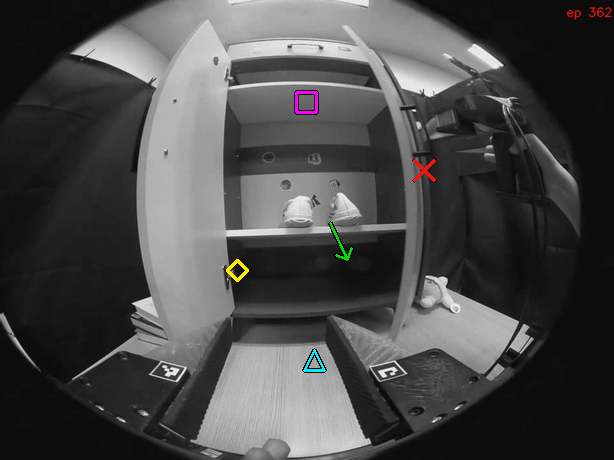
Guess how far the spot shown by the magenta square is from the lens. 51.3 cm.
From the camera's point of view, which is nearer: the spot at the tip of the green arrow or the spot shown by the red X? The spot shown by the red X.
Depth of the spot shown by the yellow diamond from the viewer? 52.5 cm.
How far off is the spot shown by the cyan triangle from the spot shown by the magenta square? 78.4 cm.
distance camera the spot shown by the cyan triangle 37.1 cm.
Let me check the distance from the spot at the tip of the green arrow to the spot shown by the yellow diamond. 37.1 cm.
